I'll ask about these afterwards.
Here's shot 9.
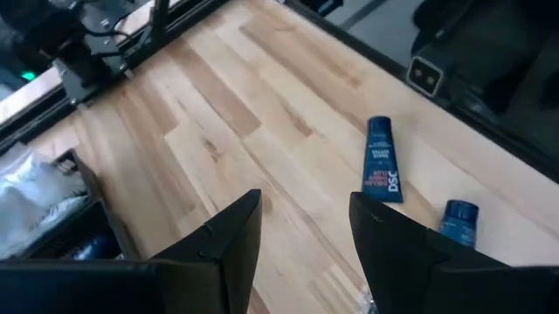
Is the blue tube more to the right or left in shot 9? Right
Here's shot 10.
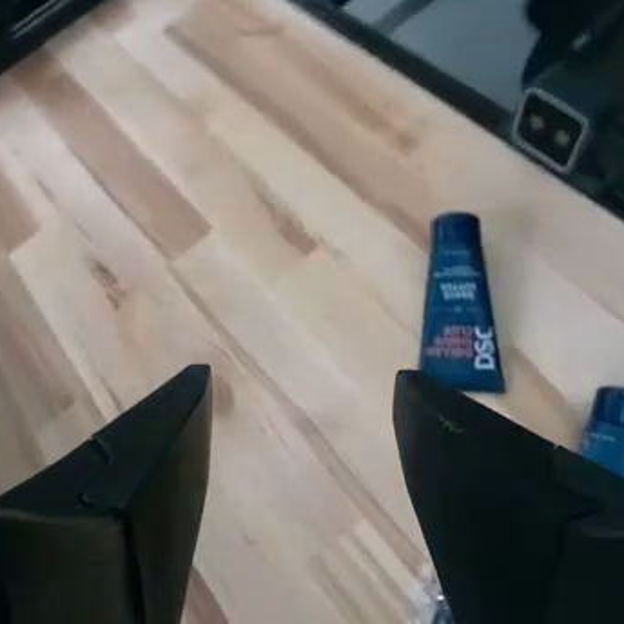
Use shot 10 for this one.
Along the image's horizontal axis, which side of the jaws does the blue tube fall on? Right
